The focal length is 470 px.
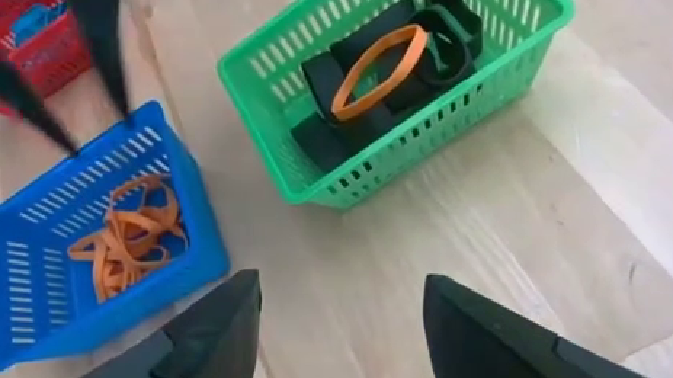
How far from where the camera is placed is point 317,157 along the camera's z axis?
26.5 centimetres

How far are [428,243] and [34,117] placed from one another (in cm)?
20.3

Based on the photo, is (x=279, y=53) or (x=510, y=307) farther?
(x=279, y=53)

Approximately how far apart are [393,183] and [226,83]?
0.110m

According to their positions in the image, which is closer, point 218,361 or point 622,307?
point 218,361

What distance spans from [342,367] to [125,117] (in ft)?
0.563

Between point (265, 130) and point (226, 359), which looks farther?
point (265, 130)

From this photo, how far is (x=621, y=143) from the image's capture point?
23.7cm

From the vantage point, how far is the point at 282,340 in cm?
25.7

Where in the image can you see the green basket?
(394,70)

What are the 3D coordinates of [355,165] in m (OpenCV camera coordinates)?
(0.008, -0.011, 0.218)

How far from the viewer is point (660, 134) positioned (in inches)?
9.16

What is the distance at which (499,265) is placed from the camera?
23.4 centimetres

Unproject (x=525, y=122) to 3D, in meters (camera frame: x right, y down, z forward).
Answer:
(0.099, -0.035, 0.258)

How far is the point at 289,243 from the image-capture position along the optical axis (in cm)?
27.8

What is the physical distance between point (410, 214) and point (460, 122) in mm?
54

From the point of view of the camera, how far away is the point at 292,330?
0.257 metres

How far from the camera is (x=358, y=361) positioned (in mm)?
239
